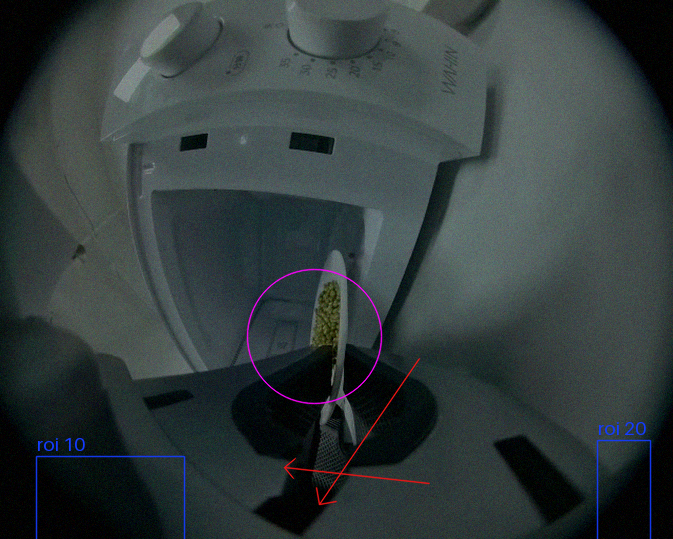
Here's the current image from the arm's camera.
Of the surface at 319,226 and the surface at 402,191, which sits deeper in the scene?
the surface at 319,226
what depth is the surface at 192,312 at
142 mm
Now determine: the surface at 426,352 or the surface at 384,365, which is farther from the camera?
the surface at 426,352
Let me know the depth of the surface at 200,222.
146 mm
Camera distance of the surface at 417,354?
110 mm
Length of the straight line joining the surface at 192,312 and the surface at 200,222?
103 mm
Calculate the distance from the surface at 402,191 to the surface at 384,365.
103 mm
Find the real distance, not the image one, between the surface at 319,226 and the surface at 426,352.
312 mm
